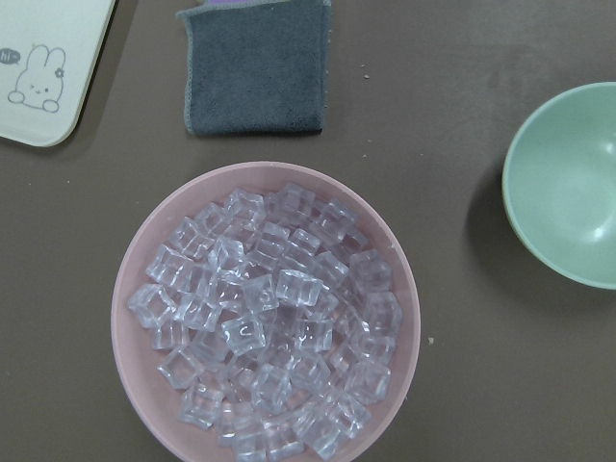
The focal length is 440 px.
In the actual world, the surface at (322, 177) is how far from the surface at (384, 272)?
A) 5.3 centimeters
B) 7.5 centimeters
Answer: B) 7.5 centimeters
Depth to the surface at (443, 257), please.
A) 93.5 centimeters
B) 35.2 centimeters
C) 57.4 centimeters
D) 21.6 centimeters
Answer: B) 35.2 centimeters
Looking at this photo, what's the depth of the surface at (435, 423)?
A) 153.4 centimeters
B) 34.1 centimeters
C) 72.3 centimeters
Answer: B) 34.1 centimeters
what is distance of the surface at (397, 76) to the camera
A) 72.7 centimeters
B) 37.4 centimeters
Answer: B) 37.4 centimeters
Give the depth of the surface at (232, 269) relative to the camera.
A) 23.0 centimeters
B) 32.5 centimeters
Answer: B) 32.5 centimeters
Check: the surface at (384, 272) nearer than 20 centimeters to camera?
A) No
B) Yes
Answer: A) No
